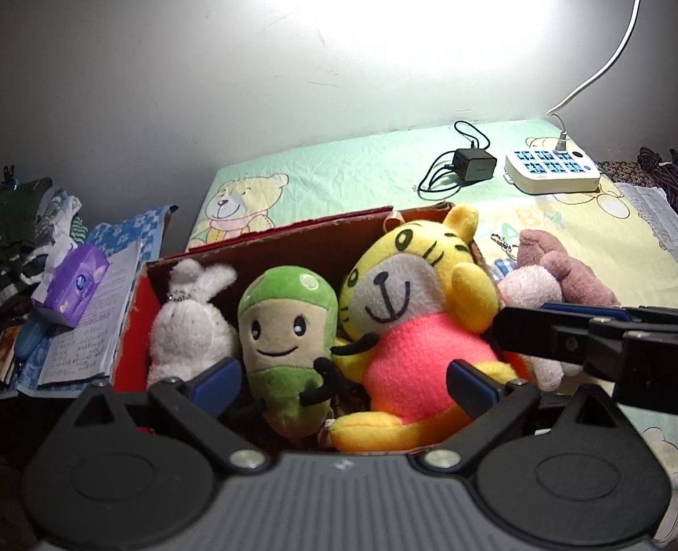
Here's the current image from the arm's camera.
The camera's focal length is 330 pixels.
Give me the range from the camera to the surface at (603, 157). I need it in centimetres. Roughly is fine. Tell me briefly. Estimated at 67 cm.
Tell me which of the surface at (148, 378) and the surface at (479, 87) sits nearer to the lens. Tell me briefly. The nearer one is the surface at (148, 378).
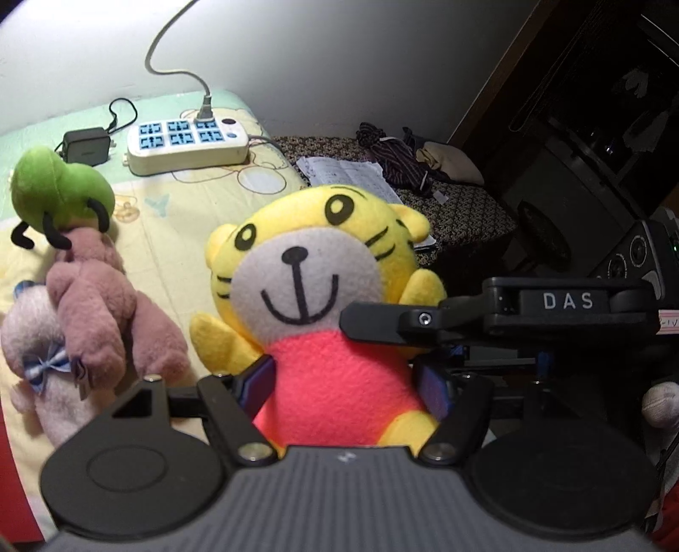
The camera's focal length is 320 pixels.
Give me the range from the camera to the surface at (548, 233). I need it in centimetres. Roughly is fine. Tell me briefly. Estimated at 183 cm.
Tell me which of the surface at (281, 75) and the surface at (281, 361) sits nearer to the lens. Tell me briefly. The nearer one is the surface at (281, 361).
